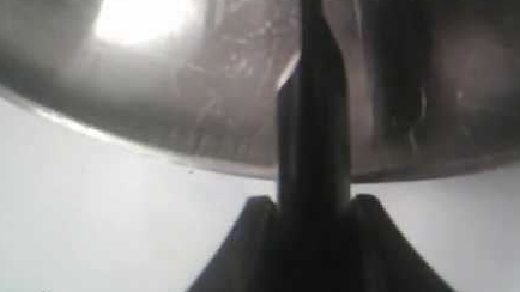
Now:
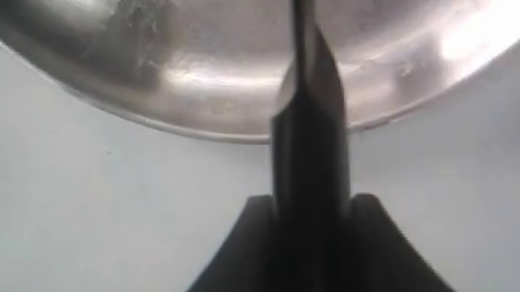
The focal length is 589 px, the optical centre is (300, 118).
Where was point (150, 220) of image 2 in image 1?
hidden
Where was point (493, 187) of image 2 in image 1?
out of view
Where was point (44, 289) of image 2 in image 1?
out of view
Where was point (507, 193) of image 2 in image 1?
out of view
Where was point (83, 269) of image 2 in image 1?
out of view
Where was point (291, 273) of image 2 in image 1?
on the gripper
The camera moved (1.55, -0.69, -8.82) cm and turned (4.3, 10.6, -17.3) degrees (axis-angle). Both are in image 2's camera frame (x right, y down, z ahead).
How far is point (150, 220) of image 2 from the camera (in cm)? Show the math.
Match in image 1: hidden, so can't triangulate
Depth: about 23.6 cm
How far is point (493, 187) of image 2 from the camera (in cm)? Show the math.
Match in image 1: out of view, so can't triangulate
Depth: about 19.6 cm
